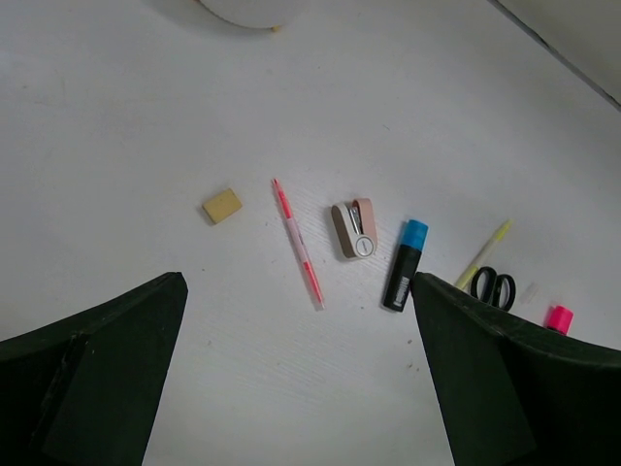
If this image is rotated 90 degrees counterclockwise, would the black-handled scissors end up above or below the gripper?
Above

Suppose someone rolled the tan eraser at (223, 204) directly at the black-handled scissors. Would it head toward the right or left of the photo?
Right

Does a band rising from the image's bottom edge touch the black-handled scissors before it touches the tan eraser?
Yes

